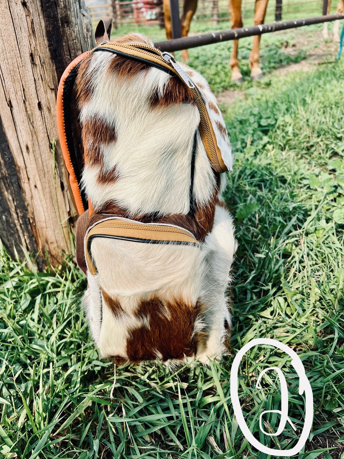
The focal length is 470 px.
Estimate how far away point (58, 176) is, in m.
0.771
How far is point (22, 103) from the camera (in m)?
0.703
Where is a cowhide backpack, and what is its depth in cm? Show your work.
Position in the image: (148, 202)
Edges: (109, 20), (170, 362)
Size in the image = √((170 − 109)² + (362 − 20)²) = 347 px
Physical size ≈ 45.0 cm
Depth = focal length × physical size ÷ size in the image = 470 × 45.0 ÷ 347 = 61.0 cm
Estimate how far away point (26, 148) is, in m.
0.735
